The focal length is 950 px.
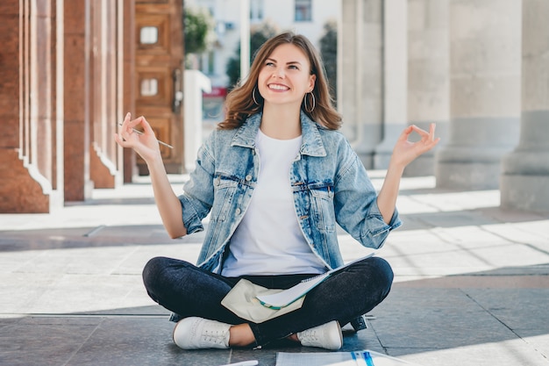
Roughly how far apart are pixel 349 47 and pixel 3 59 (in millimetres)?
19382

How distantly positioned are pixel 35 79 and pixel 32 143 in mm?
725

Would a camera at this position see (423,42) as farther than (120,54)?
Yes

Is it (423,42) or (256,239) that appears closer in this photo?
(256,239)

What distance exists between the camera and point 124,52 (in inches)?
719

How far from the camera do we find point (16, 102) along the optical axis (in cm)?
1045

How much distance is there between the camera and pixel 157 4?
19.7m

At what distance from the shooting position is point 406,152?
3.84m

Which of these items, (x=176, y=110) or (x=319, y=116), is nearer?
(x=319, y=116)

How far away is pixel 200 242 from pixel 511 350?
446 cm

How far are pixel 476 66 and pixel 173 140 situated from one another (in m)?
6.63

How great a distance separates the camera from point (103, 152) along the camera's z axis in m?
15.6

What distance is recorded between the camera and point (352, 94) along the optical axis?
2911cm

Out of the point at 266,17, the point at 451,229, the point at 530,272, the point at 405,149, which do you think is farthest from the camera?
the point at 266,17

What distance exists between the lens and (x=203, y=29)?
58.2m

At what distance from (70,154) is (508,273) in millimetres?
7807

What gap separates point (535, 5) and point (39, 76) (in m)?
5.89

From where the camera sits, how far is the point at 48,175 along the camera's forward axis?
10898 mm

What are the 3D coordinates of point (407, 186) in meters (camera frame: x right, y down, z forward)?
(2.42, 0.06, 17.33)

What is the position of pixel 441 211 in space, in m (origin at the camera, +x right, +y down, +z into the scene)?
(2.02, 0.34, 11.53)

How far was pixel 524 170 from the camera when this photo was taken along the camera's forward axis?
11.4 metres

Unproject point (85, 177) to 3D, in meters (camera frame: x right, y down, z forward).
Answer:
(-2.55, -0.07, 12.83)

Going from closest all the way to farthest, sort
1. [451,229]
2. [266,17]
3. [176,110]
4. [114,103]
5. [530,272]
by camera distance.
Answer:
[530,272], [451,229], [114,103], [176,110], [266,17]
